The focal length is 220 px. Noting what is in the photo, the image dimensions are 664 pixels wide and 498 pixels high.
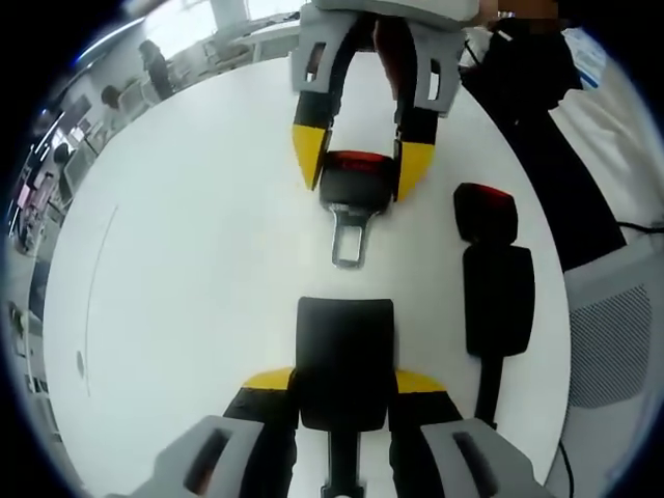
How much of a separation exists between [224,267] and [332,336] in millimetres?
93

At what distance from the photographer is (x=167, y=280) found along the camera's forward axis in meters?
0.136

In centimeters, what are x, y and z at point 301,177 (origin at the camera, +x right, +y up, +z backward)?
(-3.1, 6.9, -16.6)

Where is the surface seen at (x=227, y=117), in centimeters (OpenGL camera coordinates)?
(-14.4, 18.9, -21.0)

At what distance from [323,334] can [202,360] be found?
91 millimetres

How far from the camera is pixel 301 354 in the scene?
0.098 meters

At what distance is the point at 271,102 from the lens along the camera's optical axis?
0.217 metres

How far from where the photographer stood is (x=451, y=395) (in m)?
0.110

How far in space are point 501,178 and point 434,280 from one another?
0.495 feet

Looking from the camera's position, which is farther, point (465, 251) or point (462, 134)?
point (462, 134)

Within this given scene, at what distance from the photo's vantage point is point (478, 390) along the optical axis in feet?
0.365

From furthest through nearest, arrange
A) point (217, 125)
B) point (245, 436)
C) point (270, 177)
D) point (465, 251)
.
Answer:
point (217, 125), point (270, 177), point (465, 251), point (245, 436)

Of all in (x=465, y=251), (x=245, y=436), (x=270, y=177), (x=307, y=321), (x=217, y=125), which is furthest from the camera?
(x=217, y=125)

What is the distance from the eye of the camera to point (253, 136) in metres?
0.189

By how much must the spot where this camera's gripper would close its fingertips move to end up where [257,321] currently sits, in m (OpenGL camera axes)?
(-0.055, 0.023, -0.012)

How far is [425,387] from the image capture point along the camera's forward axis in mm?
80

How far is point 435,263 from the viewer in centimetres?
14.0

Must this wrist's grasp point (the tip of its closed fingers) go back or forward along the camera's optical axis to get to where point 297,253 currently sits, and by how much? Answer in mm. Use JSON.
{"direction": "forward", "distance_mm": 28}

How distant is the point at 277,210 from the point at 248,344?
0.097 metres

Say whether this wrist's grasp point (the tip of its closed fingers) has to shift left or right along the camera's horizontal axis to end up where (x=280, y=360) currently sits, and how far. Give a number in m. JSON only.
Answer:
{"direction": "left", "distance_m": 0.039}

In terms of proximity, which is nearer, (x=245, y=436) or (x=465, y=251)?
(x=245, y=436)

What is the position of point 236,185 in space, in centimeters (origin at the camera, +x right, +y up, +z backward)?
(-8.9, 6.8, -16.5)

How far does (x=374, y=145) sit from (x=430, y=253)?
4.41 inches

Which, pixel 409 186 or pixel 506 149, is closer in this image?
pixel 409 186

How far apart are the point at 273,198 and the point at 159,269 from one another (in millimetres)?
116

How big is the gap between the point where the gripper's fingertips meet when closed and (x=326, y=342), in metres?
0.029

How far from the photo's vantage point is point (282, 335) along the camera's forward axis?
0.125 metres
